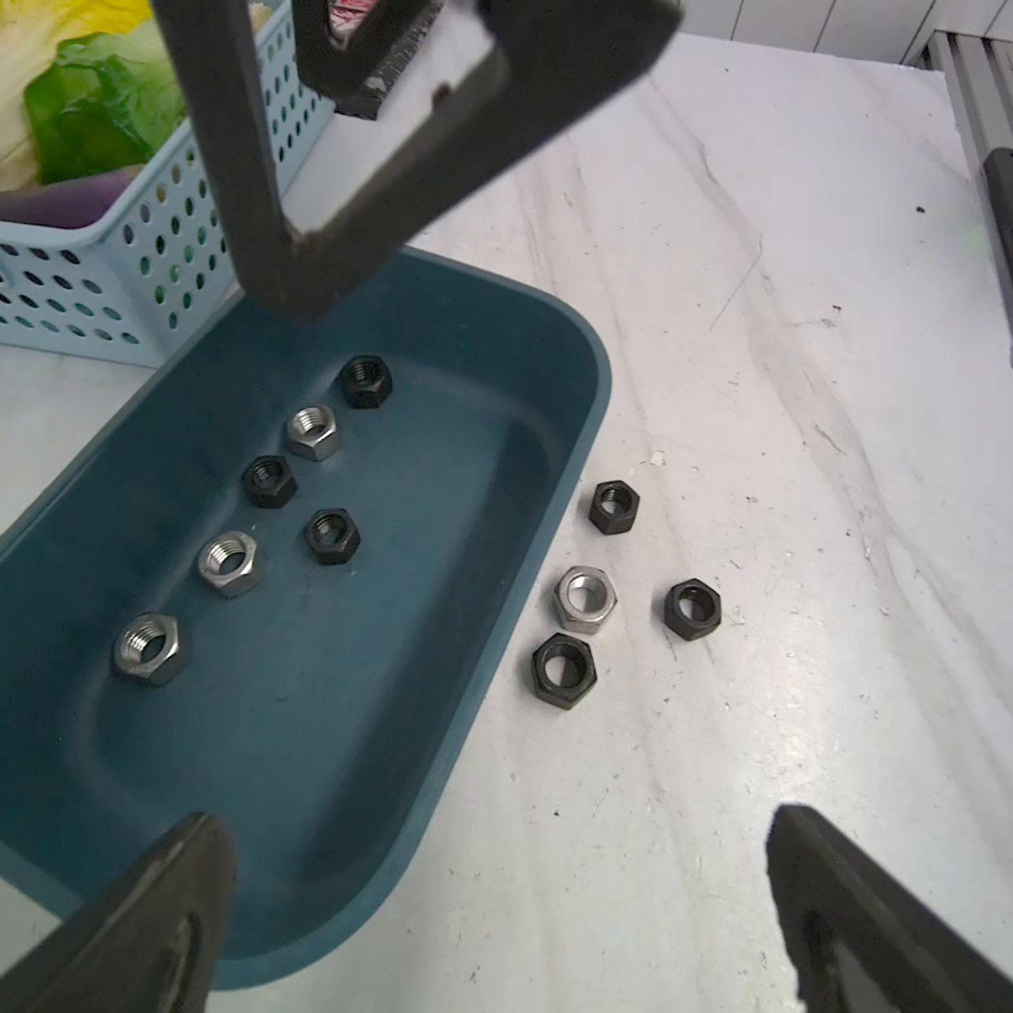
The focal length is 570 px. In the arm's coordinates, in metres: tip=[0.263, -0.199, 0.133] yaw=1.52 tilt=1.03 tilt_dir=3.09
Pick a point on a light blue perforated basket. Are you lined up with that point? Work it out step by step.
Light blue perforated basket: at (41, 297)
Going straight down, the gripper lands at: (477, 856)
Offset right in the image ~ -0.203 m
Offset up in the image ~ 0.211 m
Image right, in the arm's axes = (cos(yaw), sin(yaw)) = (cos(1.52), sin(1.52)) = (0.051, 0.999)
Image up, in the arm's axes = (-sin(yaw), cos(yaw)) = (-0.999, 0.051)
Move = offset right * image right + offset up * image up = -0.203 * (0.051, 0.999) + 0.211 * (-0.999, 0.051) = (-0.221, -0.192) m
New position = tip + move = (0.263, -0.199) + (-0.221, -0.192) = (0.042, -0.391) m
Length of the move = sqrt((-0.221)**2 + (-0.192)**2) = 0.293 m
Lined up (within 0.02 m)? 0.293 >= 0.02, so no
